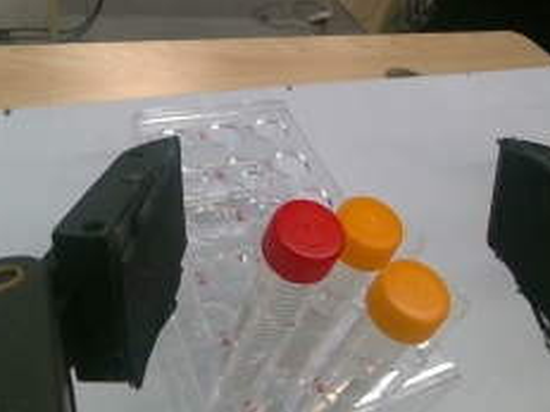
**Looking at the orange cap at x=405, y=291, how wide is it? Tell me briefly.**
That'd be about 2.0 cm.

**The orange cap at x=405, y=291 — depth? Tell me briefly.**
Estimated at 13.7 cm.

